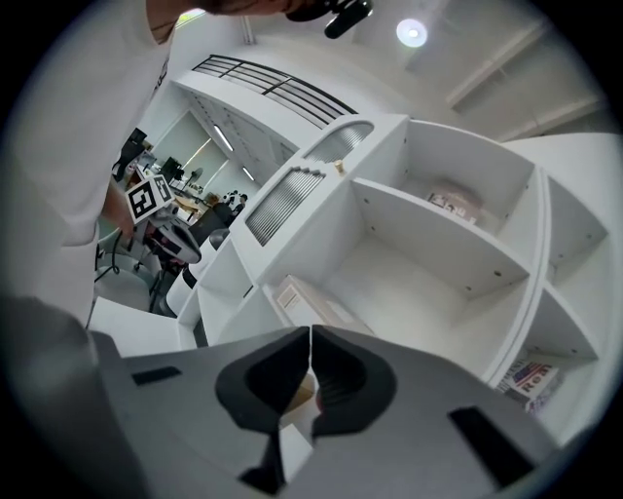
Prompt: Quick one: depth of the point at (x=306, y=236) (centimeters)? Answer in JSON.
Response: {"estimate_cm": 32.8}

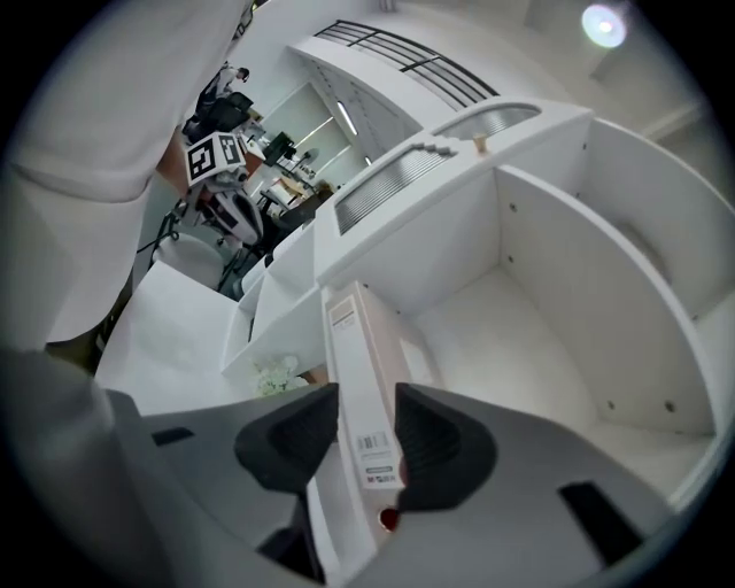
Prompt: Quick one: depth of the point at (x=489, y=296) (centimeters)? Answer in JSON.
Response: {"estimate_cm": 33.6}

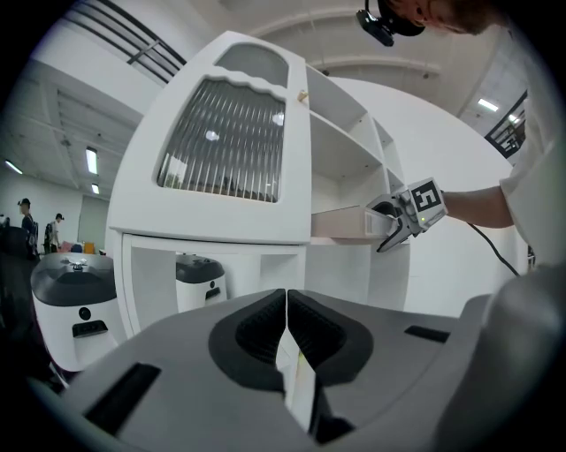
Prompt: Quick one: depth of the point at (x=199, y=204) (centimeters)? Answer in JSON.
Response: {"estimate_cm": 15.3}

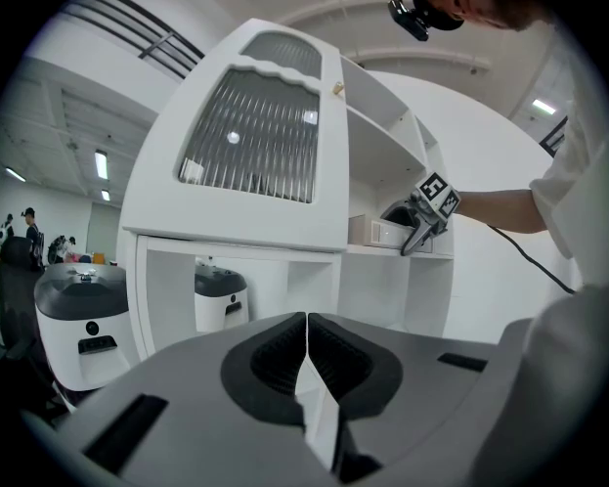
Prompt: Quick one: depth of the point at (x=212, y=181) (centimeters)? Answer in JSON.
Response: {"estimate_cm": 15.3}

